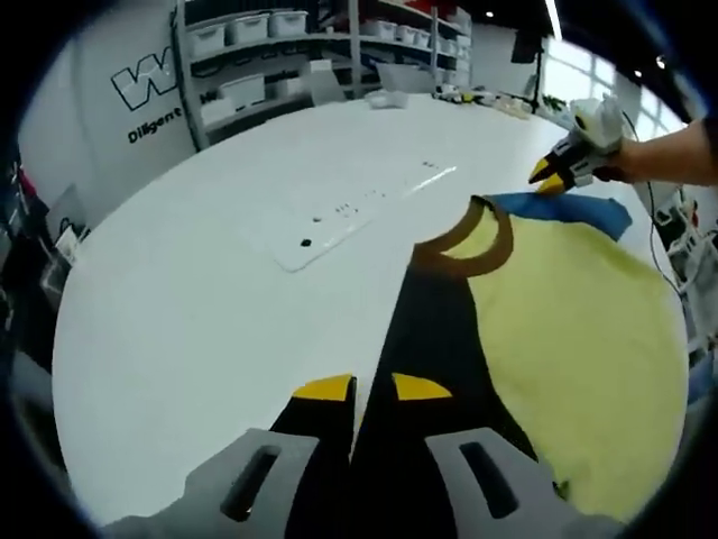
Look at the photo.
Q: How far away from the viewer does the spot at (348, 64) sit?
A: 202.2 centimetres
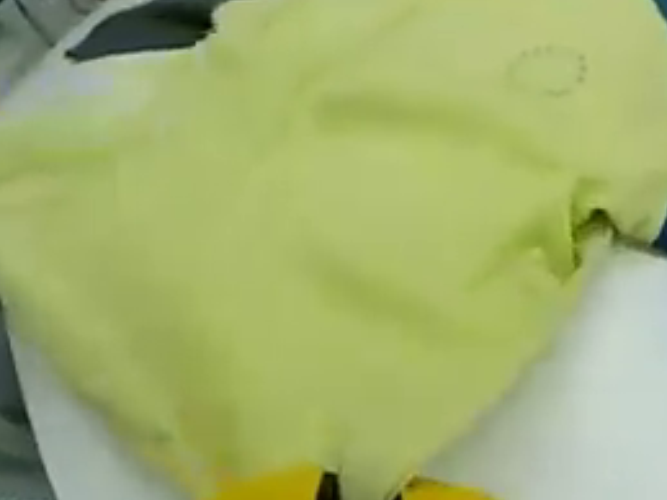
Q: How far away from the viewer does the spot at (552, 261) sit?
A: 14.7 centimetres
